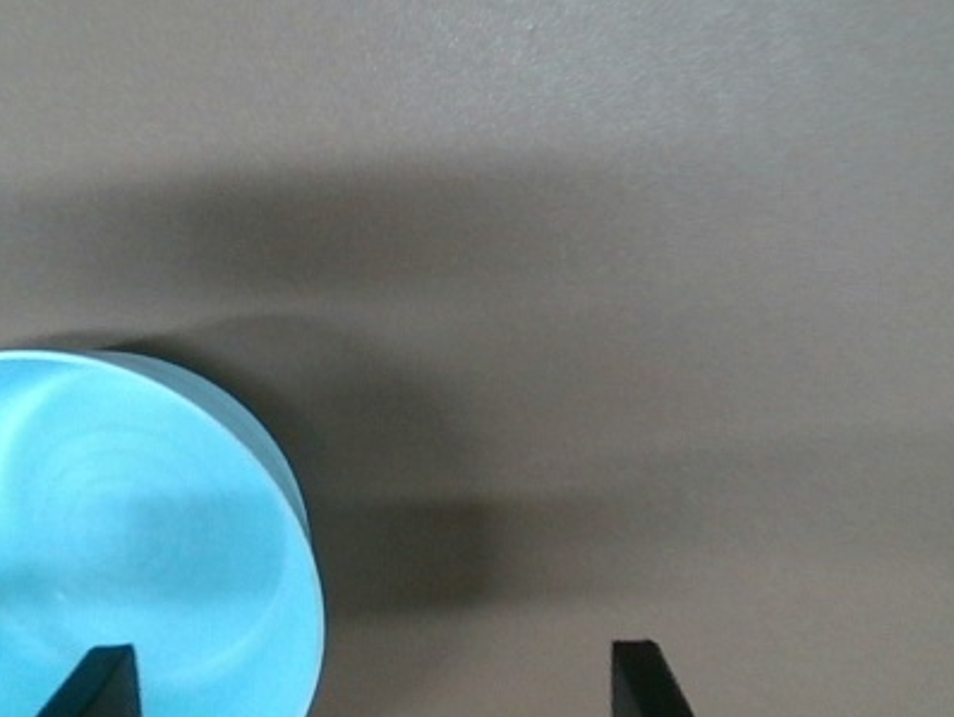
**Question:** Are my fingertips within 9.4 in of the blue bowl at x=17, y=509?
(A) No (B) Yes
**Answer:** B

